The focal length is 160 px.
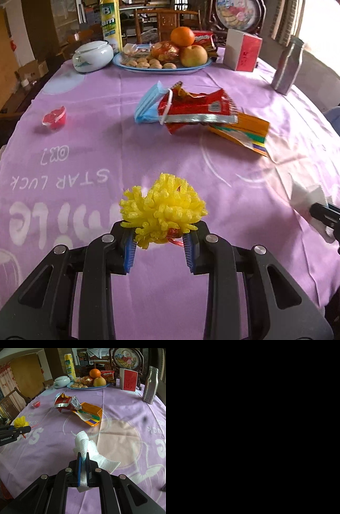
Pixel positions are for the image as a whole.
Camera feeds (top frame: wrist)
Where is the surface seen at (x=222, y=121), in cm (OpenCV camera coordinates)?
(6.6, -6.0, 18.6)

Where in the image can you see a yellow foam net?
(163, 208)

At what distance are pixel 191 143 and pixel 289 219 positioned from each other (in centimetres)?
19.0

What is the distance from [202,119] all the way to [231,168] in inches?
3.21

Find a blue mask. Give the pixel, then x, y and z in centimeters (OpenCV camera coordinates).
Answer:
[149, 103], at (-2.9, -9.7, 22.2)

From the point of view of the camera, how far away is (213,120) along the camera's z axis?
0.189 metres

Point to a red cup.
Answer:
(54, 119)

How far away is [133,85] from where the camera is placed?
13.18 inches

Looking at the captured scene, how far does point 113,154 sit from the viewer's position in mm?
223

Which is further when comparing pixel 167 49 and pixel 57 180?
pixel 167 49

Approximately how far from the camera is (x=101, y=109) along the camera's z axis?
280mm

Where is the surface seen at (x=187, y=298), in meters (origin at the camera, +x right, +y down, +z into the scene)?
(0.021, 0.134, 0.129)

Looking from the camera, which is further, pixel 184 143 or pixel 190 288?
pixel 184 143

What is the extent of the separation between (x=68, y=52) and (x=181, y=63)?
175.7 centimetres

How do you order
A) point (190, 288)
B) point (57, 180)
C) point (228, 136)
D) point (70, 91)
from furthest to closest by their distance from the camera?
point (70, 91) > point (228, 136) > point (57, 180) > point (190, 288)

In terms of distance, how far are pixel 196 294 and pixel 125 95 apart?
1.190 ft

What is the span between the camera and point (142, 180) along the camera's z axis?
0.665 ft

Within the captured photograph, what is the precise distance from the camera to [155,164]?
0.710 feet

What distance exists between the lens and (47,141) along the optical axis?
230 mm

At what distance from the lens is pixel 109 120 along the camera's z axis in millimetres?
263

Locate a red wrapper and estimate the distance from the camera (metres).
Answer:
(194, 110), 0.194 metres
